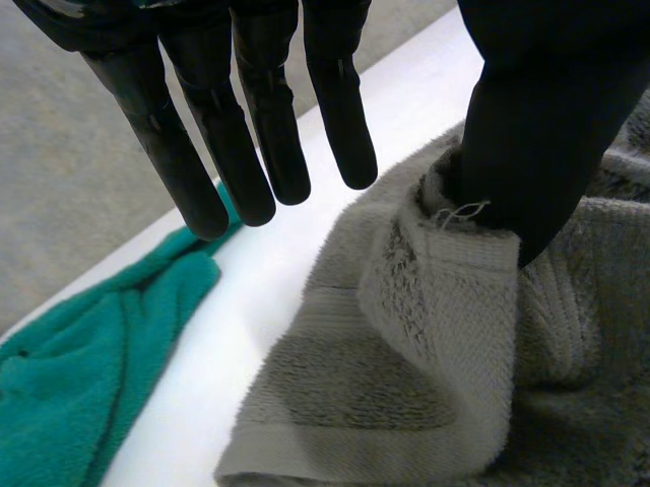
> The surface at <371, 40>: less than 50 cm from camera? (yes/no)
no
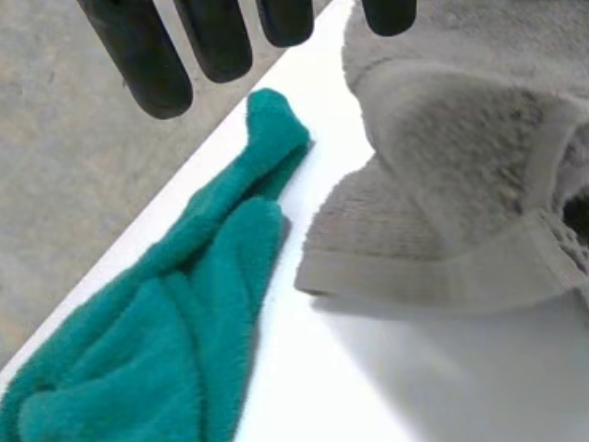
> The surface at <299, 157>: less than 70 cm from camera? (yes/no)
yes
